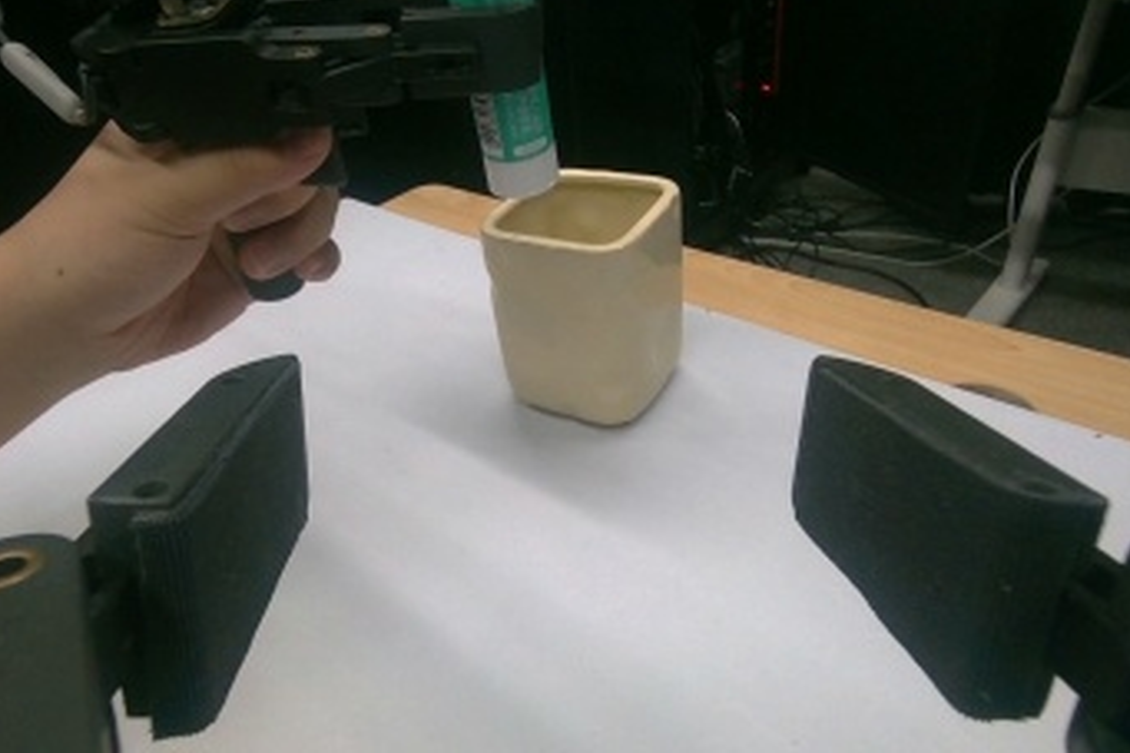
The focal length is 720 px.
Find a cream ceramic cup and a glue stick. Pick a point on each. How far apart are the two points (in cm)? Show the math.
Cream ceramic cup: at (584, 316), depth ~ 33.3 cm
Glue stick: at (515, 167), depth ~ 24.1 cm
Gap across the image ~ 5.9 cm
Depth gap = 33.3 - 24.1 = 9.2 cm
Distance = sqrt(gap across the image**2 + depth gap**2) = sqrt(5.9**2 + 9.2**2) = 10.9 cm
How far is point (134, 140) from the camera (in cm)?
22.6
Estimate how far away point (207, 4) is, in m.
0.216
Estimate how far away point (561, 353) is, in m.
0.353
